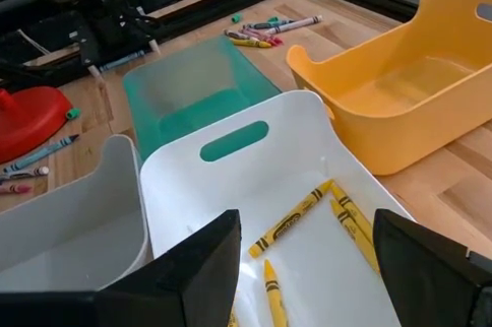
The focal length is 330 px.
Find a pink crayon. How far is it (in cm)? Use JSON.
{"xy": [15, 188], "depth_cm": 36.8}
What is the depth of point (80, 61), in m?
0.543
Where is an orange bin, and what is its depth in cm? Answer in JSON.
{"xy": [420, 84], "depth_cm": 35.1}
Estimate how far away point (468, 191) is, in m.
0.255
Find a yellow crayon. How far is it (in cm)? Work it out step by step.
Pixel: (275, 232)
Endpoints: (250, 254), (331, 182)
Apparent span = √((331 - 250)² + (254 - 182)²) = 108 px
True span ≈ 8.9 cm
Depth = focal length × true span / apparent span = 330 × 8.9 / 108 = 27.2 cm
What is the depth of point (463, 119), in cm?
26.3
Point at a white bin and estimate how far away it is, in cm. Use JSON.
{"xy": [257, 181], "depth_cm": 28.7}
